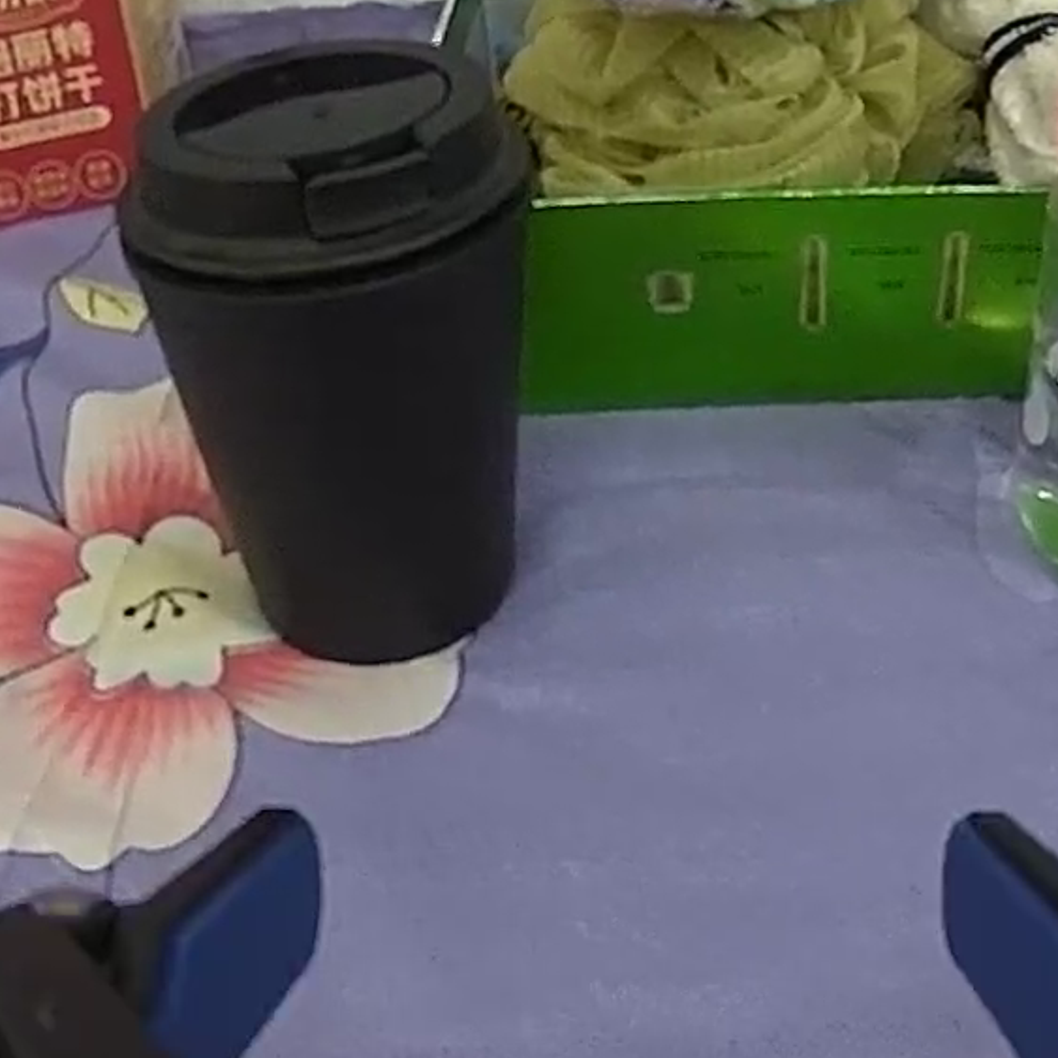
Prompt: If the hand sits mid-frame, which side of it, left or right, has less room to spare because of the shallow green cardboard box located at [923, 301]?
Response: right

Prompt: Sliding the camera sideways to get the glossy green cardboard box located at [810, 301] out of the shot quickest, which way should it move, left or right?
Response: left

